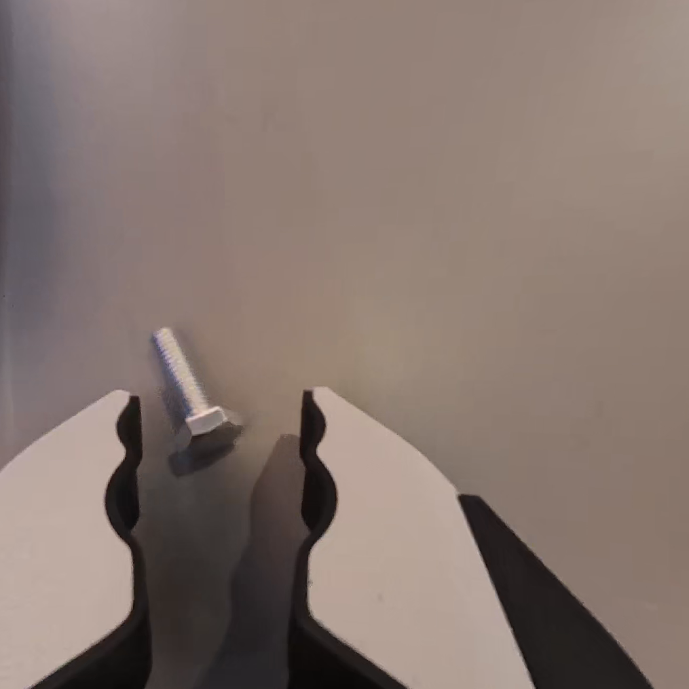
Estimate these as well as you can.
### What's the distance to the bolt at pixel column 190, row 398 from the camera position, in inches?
5.8

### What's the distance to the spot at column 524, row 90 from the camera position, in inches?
9.0

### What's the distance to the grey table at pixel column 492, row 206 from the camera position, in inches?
8.0

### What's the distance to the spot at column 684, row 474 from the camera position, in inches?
6.9

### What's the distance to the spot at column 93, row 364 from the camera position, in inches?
5.9

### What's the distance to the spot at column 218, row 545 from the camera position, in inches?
5.4

